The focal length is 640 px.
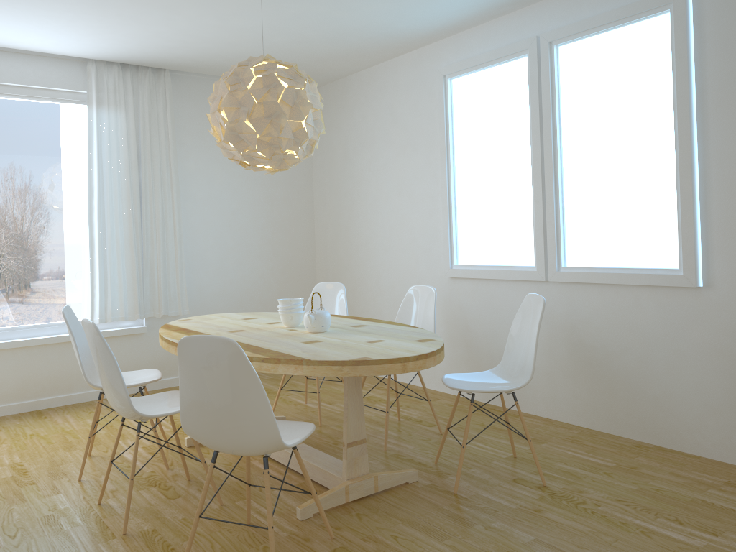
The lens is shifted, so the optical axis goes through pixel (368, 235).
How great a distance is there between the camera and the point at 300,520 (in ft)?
9.04

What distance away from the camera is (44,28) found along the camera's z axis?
14.1 feet

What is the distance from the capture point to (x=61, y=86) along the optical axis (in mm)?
4975

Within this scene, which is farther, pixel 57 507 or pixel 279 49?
pixel 279 49

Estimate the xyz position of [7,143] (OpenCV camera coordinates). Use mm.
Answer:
(-2734, -701, 4825)

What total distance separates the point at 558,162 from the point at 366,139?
2.06 metres

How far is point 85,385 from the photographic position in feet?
16.5

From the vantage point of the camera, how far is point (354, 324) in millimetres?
3616

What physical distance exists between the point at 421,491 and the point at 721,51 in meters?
2.65

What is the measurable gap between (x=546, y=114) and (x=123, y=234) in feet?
11.1

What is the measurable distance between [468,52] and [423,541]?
3.34 meters

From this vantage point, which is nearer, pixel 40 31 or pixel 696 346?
pixel 696 346

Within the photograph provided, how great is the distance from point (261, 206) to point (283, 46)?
167 centimetres

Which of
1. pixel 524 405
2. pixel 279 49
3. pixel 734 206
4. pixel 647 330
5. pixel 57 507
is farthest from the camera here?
pixel 279 49

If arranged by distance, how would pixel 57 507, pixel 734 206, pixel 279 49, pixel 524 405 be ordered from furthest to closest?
pixel 279 49 > pixel 524 405 > pixel 734 206 > pixel 57 507

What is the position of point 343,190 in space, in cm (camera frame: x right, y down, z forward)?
(-23, -42, 593)

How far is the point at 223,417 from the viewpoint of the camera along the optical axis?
2247 millimetres

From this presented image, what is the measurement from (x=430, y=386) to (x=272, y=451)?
9.58 ft

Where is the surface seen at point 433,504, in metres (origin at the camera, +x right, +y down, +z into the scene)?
(0.30, 1.22, 2.88)

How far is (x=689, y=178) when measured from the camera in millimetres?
3323

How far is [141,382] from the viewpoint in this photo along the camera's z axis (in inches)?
140

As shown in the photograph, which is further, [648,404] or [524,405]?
[524,405]

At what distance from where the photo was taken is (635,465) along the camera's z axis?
327cm
